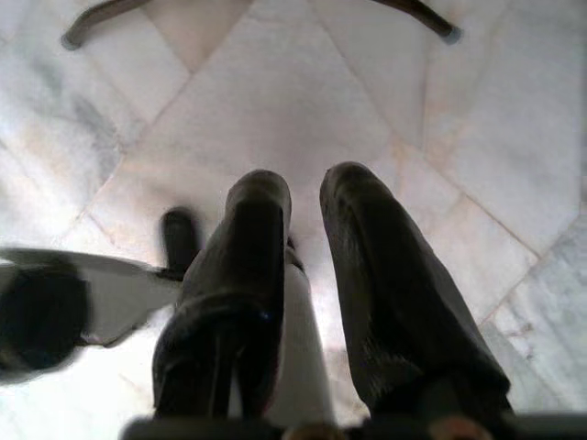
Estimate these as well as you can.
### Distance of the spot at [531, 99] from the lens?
616 millimeters

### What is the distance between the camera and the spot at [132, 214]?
651 millimeters

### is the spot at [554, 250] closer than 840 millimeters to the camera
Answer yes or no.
yes

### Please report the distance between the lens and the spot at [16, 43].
651 millimeters

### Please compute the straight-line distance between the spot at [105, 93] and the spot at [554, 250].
836 millimeters

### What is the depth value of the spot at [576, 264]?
634 millimeters

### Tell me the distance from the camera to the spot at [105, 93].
645 millimeters

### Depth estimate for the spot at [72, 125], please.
650 millimeters

